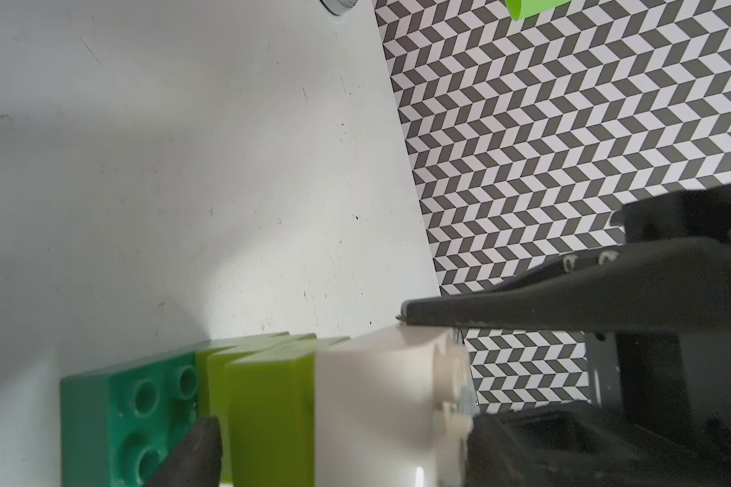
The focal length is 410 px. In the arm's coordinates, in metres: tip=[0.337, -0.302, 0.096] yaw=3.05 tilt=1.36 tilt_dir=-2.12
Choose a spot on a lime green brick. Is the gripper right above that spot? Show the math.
Lime green brick: at (270, 379)
Spot straight below the gripper: (327, 424)
Offset right in the picture ≈ -0.010 m
Offset up in the picture ≈ 0.008 m
Picture right, in the arm's axes = (cos(yaw), sin(yaw)) = (cos(3.05), sin(3.05)) = (-0.996, 0.091)
Picture up, in the arm's axes = (-sin(yaw), cos(yaw)) = (-0.091, -0.996)
Move = offset right * picture right + offset up * picture up = -0.010 * (-0.996, 0.091) + 0.008 * (-0.091, -0.996) = (0.009, -0.009) m
New position = tip + move = (0.337, -0.302) + (0.009, -0.009) = (0.346, -0.311) m
Length of the move = sqrt(0.009^2 + (-0.009)^2) = 0.013 m
Lined up (within 0.02 m)? 0.013 < 0.02, so yes
